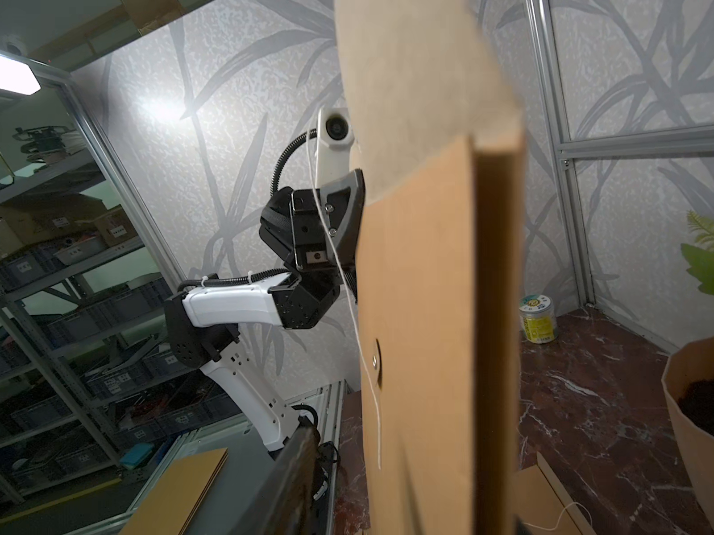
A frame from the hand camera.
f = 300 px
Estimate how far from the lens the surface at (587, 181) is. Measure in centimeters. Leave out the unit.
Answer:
67.7
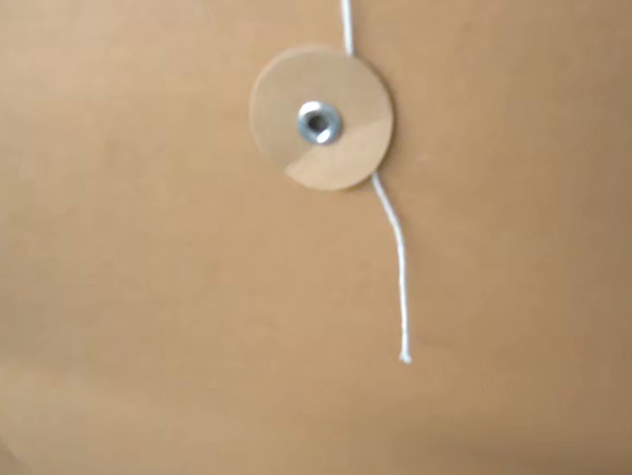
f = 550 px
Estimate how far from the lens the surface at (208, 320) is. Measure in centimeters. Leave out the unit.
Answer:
13.5
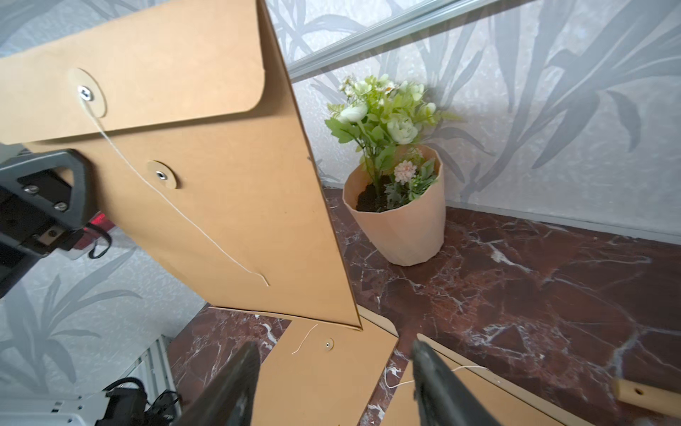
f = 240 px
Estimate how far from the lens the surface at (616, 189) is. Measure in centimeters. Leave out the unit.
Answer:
39.5
